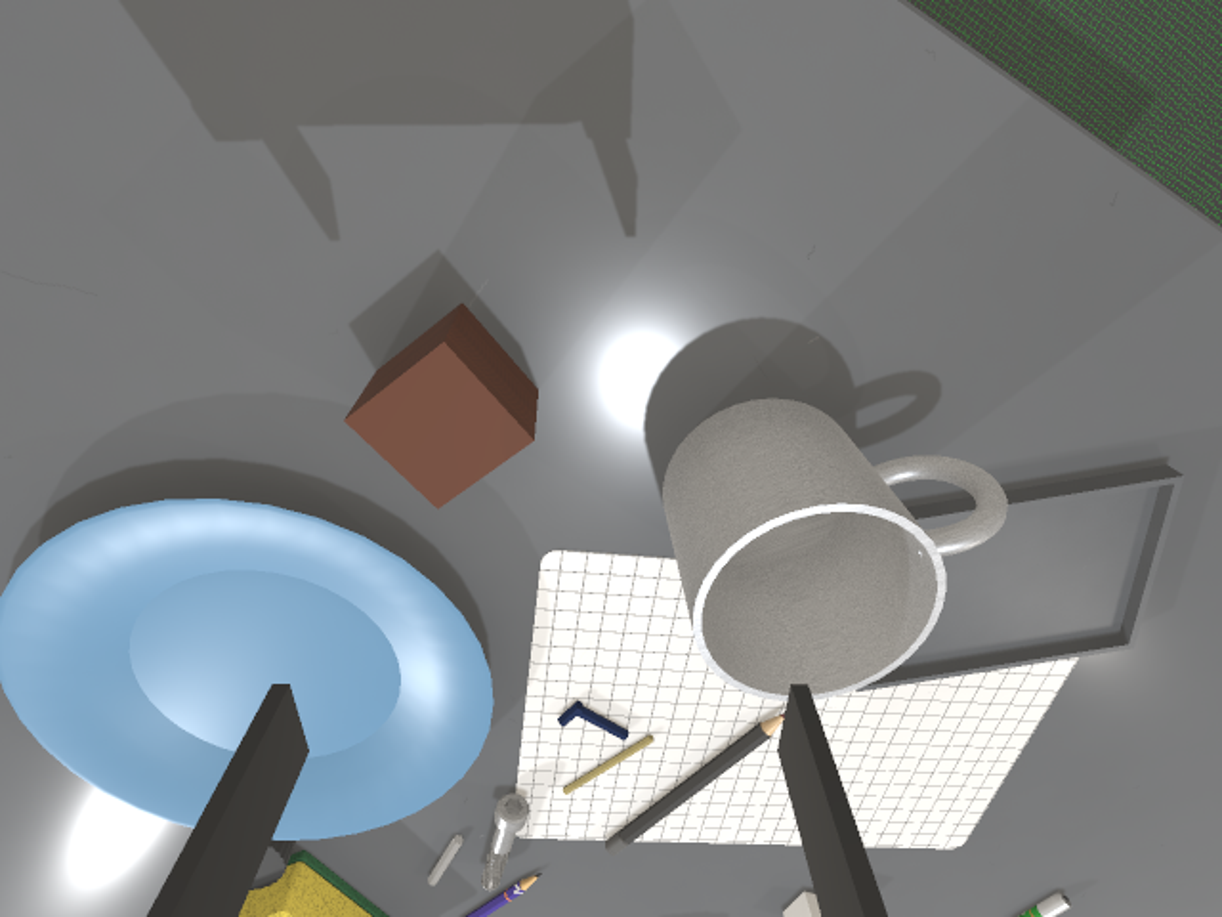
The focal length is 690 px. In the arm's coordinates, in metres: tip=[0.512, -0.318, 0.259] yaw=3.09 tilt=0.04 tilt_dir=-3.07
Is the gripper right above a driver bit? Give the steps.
Driver bit: pixel (608, 765)
Where the gripper would land: (554, 393)
Offset right in the picture ≈ 0.026 m
Offset up in the picture ≈ -0.224 m
Picture right, in the arm's axes = (cos(yaw), sin(yaw)) = (cos(3.09), sin(3.09)) = (-0.999, 0.052)
Picture up, in the arm's axes = (-sin(yaw), cos(yaw)) = (-0.052, -0.999)
Move = offset right * picture right + offset up * picture up = 0.026 * (-0.999, 0.052) + (-0.224) * (-0.052, -0.999) = (-0.014, 0.225) m
Target = tip + move = (0.512, -0.318) + (-0.014, 0.225) = (0.498, -0.093) m
Length of the move = sqrt((-0.014)^2 + 0.225^2) = 0.225 m
Lined up (within 0.02 m)? 0.225 >= 0.02, so no
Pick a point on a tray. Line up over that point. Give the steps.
Tray: pixel (1047, 575)
Where the gripper would land: (554, 393)
Offset right in the picture ≈ 0.240 m
Offset up in the picture ≈ -0.097 m
Picture right, in the arm's axes = (cos(yaw), sin(yaw)) = (cos(3.09), sin(3.09)) = (-0.999, 0.052)
Picture up, in the arm's axes = (-sin(yaw), cos(yaw)) = (-0.052, -0.999)
Move = offset right * picture right + offset up * picture up = 0.240 * (-0.999, 0.052) + (-0.097) * (-0.052, -0.999) = (-0.235, 0.109) m
Target = tip + move = (0.512, -0.318) + (-0.235, 0.109) = (0.277, -0.209) m
Length of the move = sqrt((-0.235)^2 + 0.109^2) = 0.259 m
Lined up already (within 0.02 m)? 0.259 >= 0.02, so no
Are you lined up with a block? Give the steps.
Block: pixel (447, 407)
Where the gripper would land: (554, 393)
Offset right in the picture ≈ -0.035 m
Offset up in the picture ≈ 0.014 m (measured parallel to the ground, though from here the point appears below the landing spot)
Picture right, in the arm's axes = (cos(yaw), sin(yaw)) = (cos(3.09), sin(3.09)) = (-0.999, 0.052)
Picture up, in the arm's axes = (-sin(yaw), cos(yaw)) = (-0.052, -0.999)
Move = offset right * picture right + offset up * picture up = -0.035 * (-0.999, 0.052) + 0.014 * (-0.052, -0.999) = (0.034, -0.016) m
Target = tip + move = (0.512, -0.318) + (0.034, -0.016) = (0.546, -0.334) m
Length of the move = sqrt(0.034^2 + (-0.016)^2) = 0.038 m
Lined up (within 0.02 m)? 0.038 >= 0.02, so no
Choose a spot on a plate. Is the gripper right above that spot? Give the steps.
Plate: pixel (201, 642)
Where the gripper would land: (554, 393)
Offset right in the picture ≈ -0.169 m
Offset up in the picture ≈ -0.126 m
Picture right, in the arm's axes = (cos(yaw), sin(yaw)) = (cos(3.09), sin(3.09)) = (-0.999, 0.052)
Picture up, in the arm's axes = (-sin(yaw), cos(yaw)) = (-0.052, -0.999)
Move = offset right * picture right + offset up * picture up = -0.169 * (-0.999, 0.052) + (-0.126) * (-0.052, -0.999) = (0.175, 0.117) m
Target = tip + move = (0.512, -0.318) + (0.175, 0.117) = (0.687, -0.201) m
Length of the move = sqrt(0.175^2 + 0.117^2) = 0.211 m
Lined up (within 0.02 m)? 0.211 >= 0.02, so no
